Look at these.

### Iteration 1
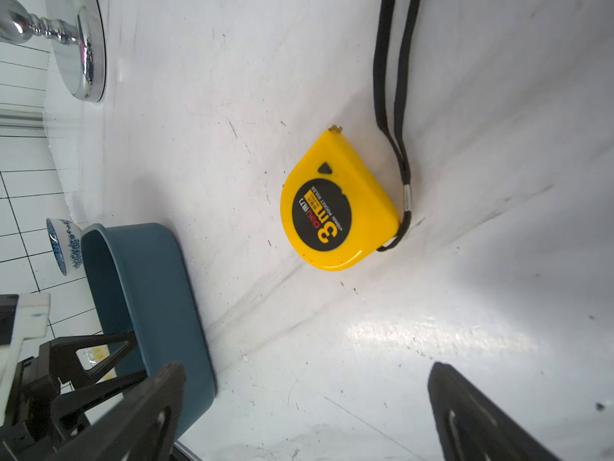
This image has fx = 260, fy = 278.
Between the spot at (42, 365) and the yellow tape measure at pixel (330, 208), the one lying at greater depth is the spot at (42, 365).
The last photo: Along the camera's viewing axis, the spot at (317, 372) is 7.7 inches out.

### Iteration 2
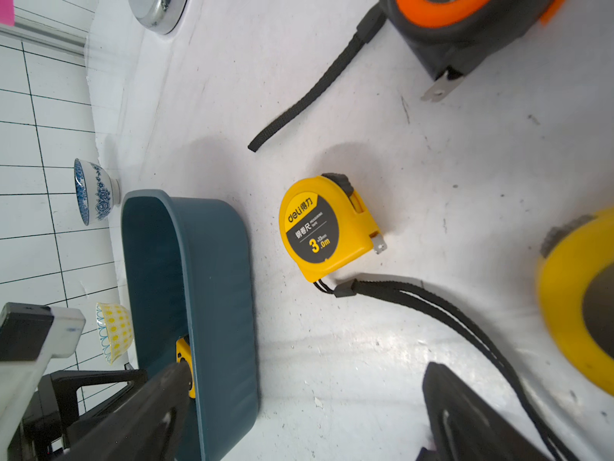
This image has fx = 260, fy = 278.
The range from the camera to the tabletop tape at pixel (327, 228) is 5.6 inches.
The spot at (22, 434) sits 6.6 inches from the camera.
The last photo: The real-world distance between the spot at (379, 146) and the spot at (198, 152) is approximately 8.4 inches.

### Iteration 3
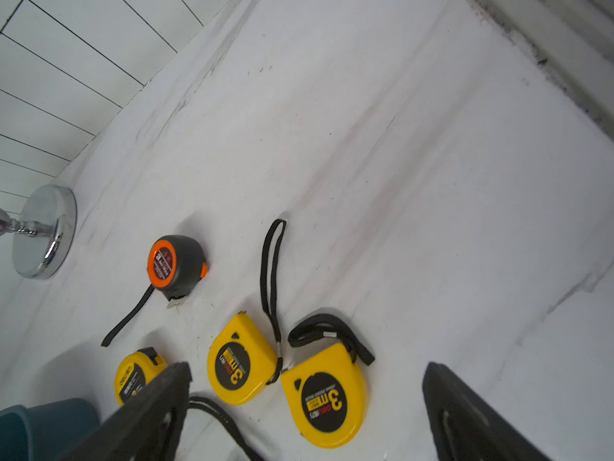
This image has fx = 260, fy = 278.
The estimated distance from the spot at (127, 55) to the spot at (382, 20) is 14.3 inches.

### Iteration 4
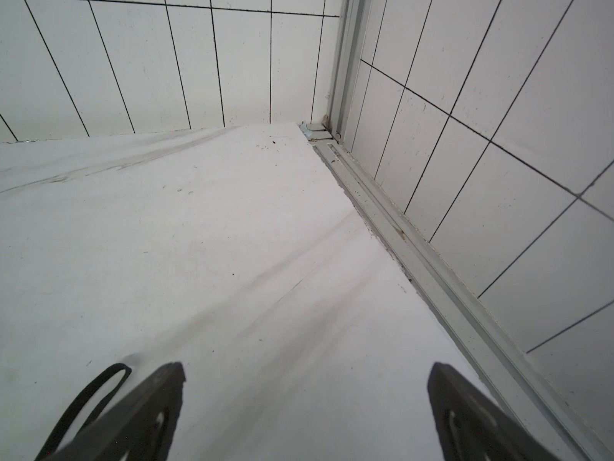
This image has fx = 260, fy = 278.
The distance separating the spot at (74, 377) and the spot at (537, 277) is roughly 14.6 inches.
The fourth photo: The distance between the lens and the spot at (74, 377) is 6.4 inches.
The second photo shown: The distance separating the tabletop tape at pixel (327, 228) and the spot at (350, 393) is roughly 4.5 inches.
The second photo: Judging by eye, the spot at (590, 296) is 3.1 inches from the camera.
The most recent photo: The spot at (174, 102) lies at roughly 14.6 inches from the camera.
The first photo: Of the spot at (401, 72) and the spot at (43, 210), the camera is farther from the spot at (43, 210).
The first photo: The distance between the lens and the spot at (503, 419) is 2.7 inches.
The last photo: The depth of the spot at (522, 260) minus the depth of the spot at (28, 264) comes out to 1.5 inches.
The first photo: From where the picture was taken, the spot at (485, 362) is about 4.8 inches away.
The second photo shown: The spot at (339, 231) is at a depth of 5.4 inches.
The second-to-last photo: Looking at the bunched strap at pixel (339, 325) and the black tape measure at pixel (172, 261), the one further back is the black tape measure.
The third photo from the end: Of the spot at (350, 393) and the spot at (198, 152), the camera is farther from the spot at (198, 152).
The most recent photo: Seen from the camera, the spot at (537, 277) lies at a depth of 9.4 inches.
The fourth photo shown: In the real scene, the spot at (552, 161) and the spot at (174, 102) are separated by 17.5 inches, point to point.
